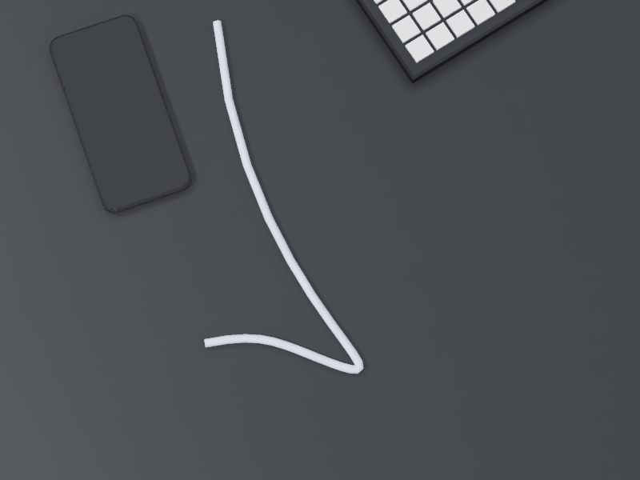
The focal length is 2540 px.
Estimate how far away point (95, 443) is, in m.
1.903
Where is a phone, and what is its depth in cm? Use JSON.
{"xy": [120, 114], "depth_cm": 195.7}
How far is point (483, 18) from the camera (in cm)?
196.9
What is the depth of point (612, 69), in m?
1.978
